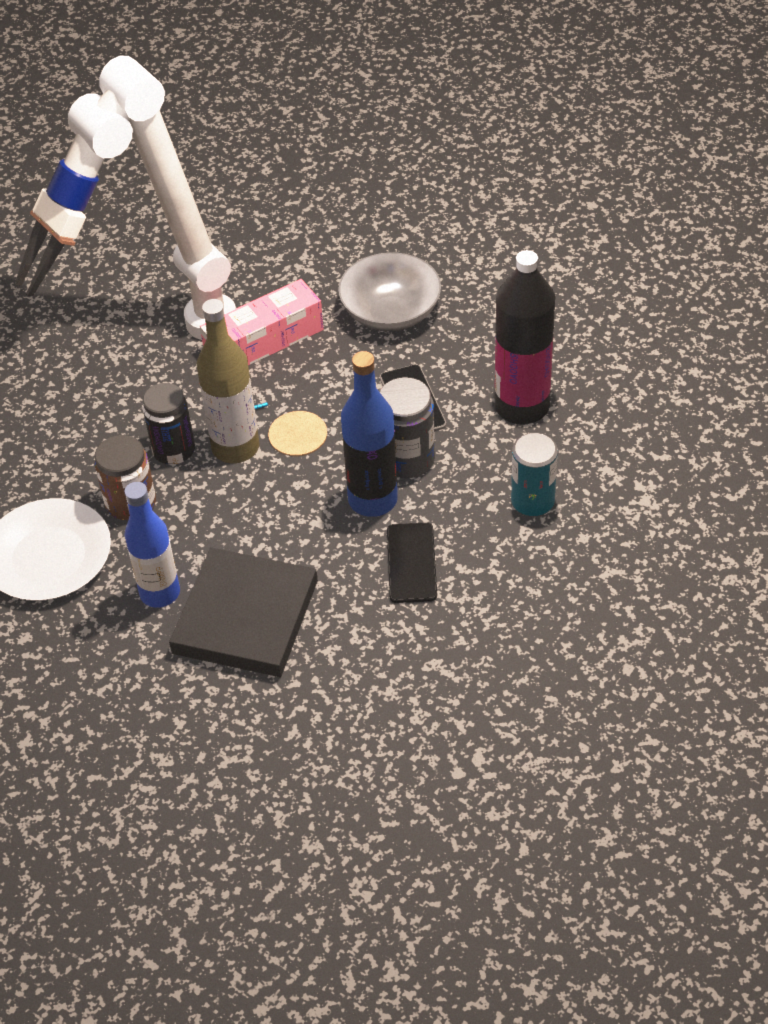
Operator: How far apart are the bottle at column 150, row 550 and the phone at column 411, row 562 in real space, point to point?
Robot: 0.39 meters
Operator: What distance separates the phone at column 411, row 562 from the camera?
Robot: 2.51 meters
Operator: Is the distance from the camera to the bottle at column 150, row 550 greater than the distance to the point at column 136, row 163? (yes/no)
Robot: No
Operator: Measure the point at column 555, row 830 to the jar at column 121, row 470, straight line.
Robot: 0.82 meters
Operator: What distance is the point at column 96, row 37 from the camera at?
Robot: 3.38 meters
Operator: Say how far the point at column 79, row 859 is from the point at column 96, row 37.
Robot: 1.82 meters
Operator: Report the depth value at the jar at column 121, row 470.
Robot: 2.50 meters
